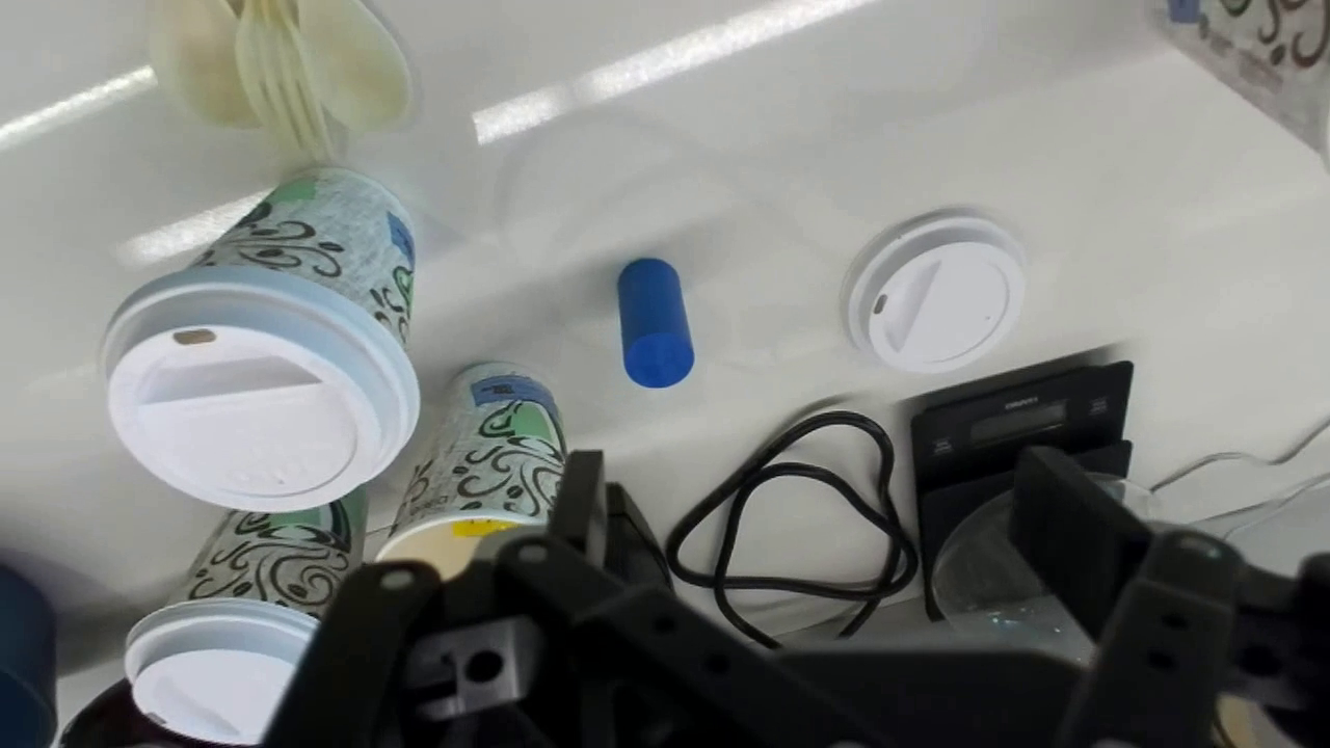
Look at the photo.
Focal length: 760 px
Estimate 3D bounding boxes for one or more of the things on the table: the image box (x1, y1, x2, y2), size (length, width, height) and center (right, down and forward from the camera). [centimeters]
- blue cylinder: [618, 259, 695, 389], [2.8, 2.7, 6.0], [-0.5, -2.5, 33.4] cm

